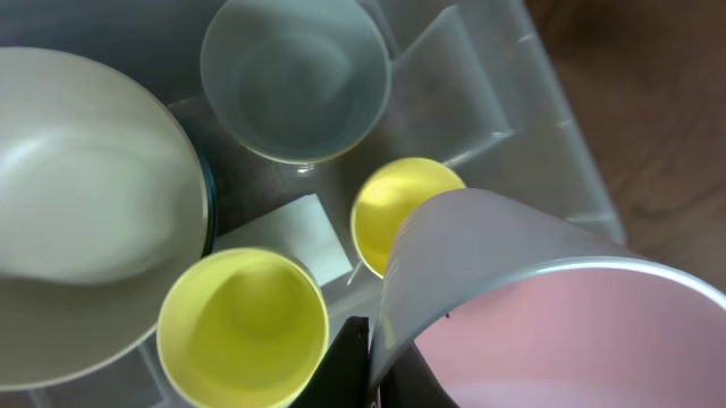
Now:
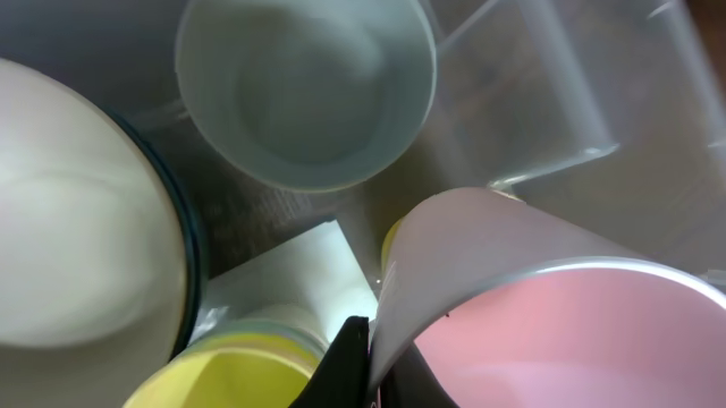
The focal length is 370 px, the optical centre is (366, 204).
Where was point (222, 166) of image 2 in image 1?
[224, 149]
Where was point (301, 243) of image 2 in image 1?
[287, 211]
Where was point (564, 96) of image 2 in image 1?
[478, 95]
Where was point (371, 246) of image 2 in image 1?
[342, 210]
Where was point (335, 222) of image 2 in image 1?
[314, 195]
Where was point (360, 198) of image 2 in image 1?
[334, 173]
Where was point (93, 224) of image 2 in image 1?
[124, 189]
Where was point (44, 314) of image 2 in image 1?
[83, 259]
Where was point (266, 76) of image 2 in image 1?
[261, 79]
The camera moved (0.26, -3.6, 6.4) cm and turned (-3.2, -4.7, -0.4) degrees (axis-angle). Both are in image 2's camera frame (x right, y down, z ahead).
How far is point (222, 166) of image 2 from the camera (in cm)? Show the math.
In image 1: (224, 149)
Lens distortion: small
With the camera's turn undone = (224, 149) rotated by (3.2, 4.7, 0.4) degrees = (257, 129)
Disparity in y = 129 - 166 = -37 px
Pixels from centre = 129 - 204 = -75 px
Depth = (focal length * move down - pixels from centre * move ahead) / disparity = (370 * (-3.6) - (-75) * 6.4) / (-37) = (-1332 - (-480)) / (-37) = -852 / (-37) = 23.0 cm
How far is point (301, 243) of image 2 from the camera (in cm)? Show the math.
In image 1: (287, 211)
Lens distortion: small
With the camera's turn undone = (287, 211) rotated by (3.2, 4.7, 0.4) degrees = (318, 190)
Disparity in y = 190 - 243 = -53 px
Pixels from centre = 190 - 204 = -14 px
Depth = (focal length * move down - pixels from centre * move ahead) / disparity = (370 * (-3.6) - (-14) * 6.4) / (-53) = (-1332 - (-89.6)) / (-53) = -1242.4 / (-53) = 23.4 cm
